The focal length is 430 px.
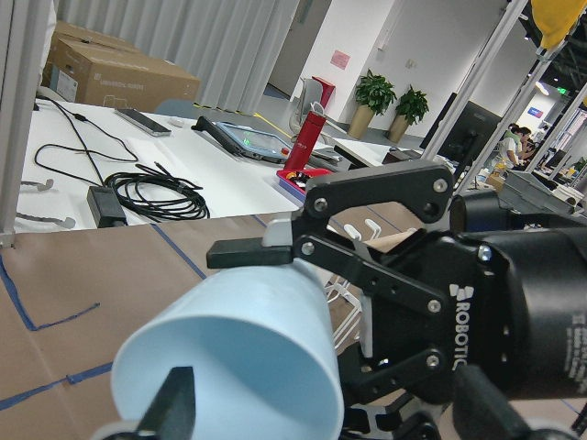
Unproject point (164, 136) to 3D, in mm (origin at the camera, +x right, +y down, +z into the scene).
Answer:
(-390, -255, 1265)

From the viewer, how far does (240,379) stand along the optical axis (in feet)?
0.530

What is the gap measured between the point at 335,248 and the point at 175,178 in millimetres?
902

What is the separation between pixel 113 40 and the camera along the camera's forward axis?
3.210 m

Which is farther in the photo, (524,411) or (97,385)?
(524,411)

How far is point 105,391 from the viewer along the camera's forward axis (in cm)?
42.0

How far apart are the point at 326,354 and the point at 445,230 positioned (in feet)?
0.284

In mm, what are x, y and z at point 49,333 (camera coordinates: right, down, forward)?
(-261, 118, 449)

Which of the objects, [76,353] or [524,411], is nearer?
[76,353]

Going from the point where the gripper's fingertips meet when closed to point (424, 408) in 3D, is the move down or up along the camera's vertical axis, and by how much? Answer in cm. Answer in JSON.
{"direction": "down", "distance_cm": 3.1}

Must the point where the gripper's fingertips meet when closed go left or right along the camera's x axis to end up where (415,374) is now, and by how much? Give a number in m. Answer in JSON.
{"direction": "right", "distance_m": 0.041}

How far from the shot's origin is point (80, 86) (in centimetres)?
260.9

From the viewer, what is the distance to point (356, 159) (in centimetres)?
219.7

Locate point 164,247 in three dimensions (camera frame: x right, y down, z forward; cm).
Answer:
(-20.6, 4.0, 66.7)

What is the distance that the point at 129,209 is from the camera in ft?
2.782

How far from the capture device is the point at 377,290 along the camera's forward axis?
18.2cm

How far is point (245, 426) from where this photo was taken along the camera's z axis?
0.155m

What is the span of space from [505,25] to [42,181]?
3.955 feet

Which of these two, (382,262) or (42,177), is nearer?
(382,262)

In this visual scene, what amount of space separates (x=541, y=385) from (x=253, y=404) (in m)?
0.112

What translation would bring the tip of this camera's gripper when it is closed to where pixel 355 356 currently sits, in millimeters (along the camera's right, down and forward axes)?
(15, 5, 39)

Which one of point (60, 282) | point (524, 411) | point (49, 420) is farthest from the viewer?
point (524, 411)

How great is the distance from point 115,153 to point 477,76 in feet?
3.302

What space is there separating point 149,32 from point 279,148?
266.0 cm

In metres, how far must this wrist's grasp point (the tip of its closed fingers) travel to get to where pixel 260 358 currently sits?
0.027

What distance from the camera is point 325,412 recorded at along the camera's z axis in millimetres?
148

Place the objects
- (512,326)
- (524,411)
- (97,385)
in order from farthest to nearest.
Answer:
(524,411)
(97,385)
(512,326)
